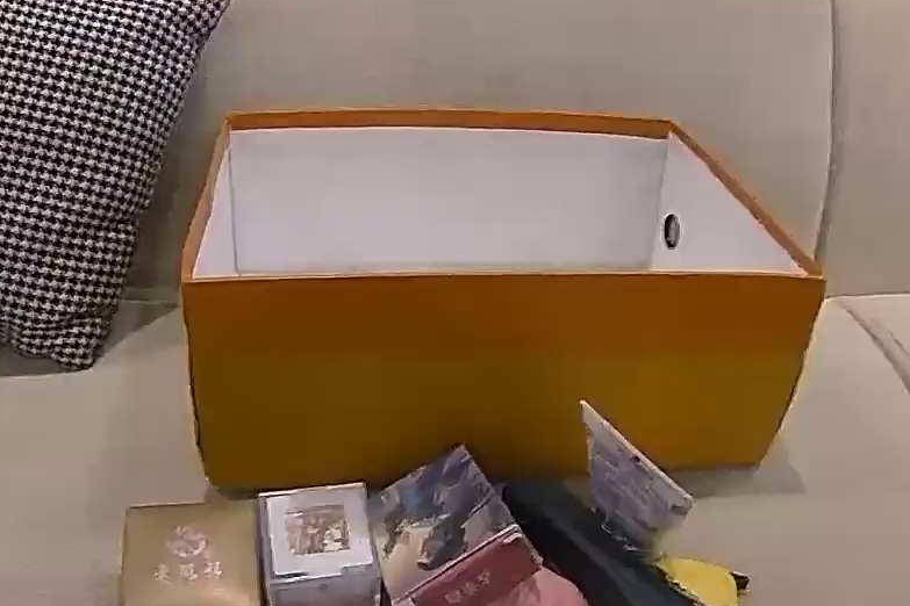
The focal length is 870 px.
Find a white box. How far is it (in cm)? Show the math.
Pixel: (317, 555)
Edges: (262, 572), (375, 556)
Span in the image = √((375 - 262)² + (572 - 556)²) = 114 px
Physical span ≈ 4.5 cm
Distance = focal length × physical span / span in the image = 870 × 4.5 / 114 = 34.3 cm
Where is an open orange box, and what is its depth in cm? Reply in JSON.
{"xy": [503, 363], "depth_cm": 37.7}
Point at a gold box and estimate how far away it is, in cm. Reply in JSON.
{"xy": [190, 572], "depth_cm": 32.3}
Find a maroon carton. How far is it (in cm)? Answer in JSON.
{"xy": [457, 543], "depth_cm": 33.0}
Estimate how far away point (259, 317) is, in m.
0.34
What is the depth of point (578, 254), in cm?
57.4
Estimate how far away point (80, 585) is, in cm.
36.2
